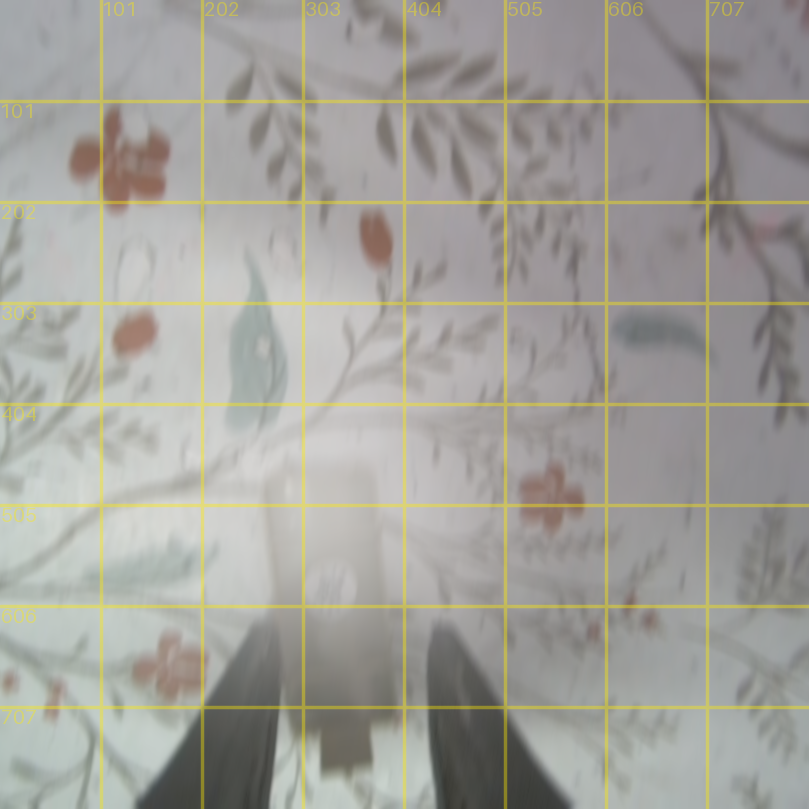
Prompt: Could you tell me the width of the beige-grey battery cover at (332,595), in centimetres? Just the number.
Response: 2.3

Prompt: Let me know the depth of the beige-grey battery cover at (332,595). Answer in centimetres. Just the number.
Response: 9.6

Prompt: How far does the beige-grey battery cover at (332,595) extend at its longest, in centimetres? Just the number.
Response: 6.2

